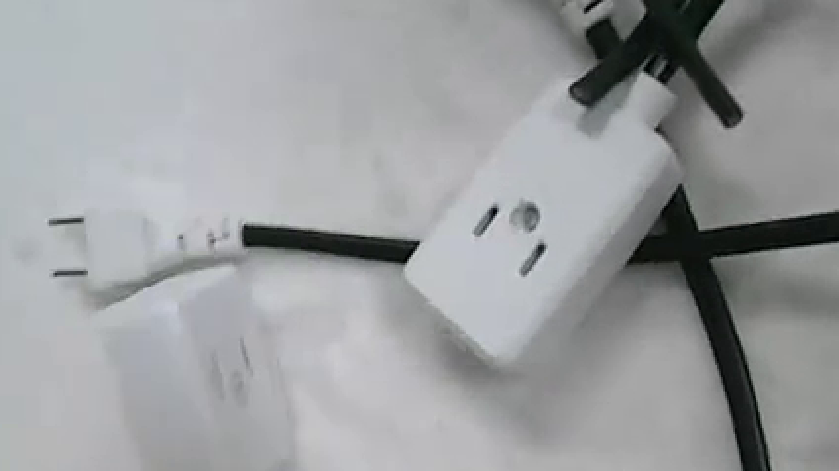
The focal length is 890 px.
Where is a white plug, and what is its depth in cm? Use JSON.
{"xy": [562, 203], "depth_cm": 14.7}
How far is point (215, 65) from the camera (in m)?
0.180
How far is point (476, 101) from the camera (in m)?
0.166
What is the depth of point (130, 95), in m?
0.187
